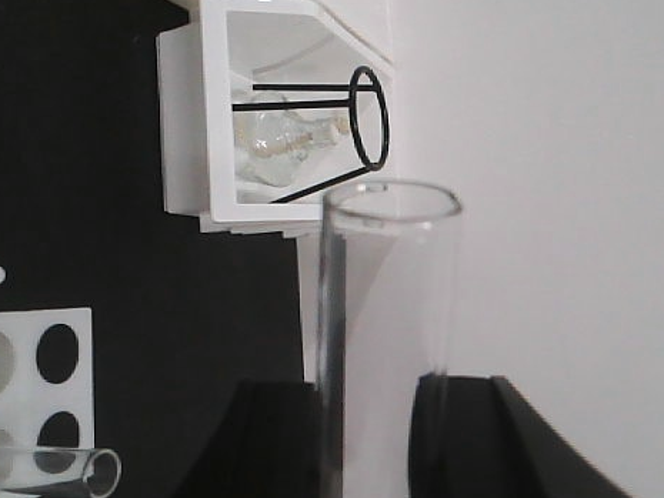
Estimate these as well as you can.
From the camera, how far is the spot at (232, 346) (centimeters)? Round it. The camera is 58 cm from the spot at (232, 346).
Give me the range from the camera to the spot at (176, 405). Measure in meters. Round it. Its depth is about 0.50 m.
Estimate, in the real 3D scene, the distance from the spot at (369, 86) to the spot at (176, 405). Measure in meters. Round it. That's roughly 0.29 m.
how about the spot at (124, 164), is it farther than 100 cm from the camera No
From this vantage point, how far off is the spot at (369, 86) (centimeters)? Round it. Estimated at 57 cm.
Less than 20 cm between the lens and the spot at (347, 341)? Yes
